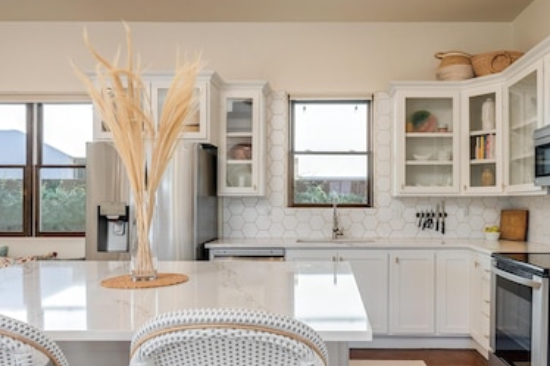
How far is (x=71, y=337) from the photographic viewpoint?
1.12 metres

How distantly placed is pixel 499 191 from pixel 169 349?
10.2 feet

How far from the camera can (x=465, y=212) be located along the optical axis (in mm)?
3742

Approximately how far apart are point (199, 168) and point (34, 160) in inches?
72.2

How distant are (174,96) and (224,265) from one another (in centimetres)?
91

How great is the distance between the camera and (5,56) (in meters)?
4.32

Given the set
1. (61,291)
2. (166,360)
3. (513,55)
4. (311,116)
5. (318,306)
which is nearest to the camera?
(166,360)

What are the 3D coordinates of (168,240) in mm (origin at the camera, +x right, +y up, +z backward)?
(-771, -433, -3294)

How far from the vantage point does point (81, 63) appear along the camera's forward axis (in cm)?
429

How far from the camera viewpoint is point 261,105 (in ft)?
12.4

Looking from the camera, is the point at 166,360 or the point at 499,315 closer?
the point at 166,360

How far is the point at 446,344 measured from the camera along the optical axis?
3309 millimetres

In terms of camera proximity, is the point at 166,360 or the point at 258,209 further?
the point at 258,209

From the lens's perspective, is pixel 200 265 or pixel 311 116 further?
pixel 311 116

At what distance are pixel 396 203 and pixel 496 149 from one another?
100 centimetres

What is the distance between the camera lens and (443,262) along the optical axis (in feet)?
10.8

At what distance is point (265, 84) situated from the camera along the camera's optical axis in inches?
150

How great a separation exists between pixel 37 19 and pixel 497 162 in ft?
13.9

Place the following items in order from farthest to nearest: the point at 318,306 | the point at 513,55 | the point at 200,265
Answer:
1. the point at 513,55
2. the point at 200,265
3. the point at 318,306

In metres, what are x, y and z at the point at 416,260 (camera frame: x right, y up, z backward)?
(1.15, -0.63, -3.31)

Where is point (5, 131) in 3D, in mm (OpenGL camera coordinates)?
(-2466, 464, -4363)

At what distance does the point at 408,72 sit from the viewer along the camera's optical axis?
12.8ft

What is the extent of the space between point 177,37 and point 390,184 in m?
2.39
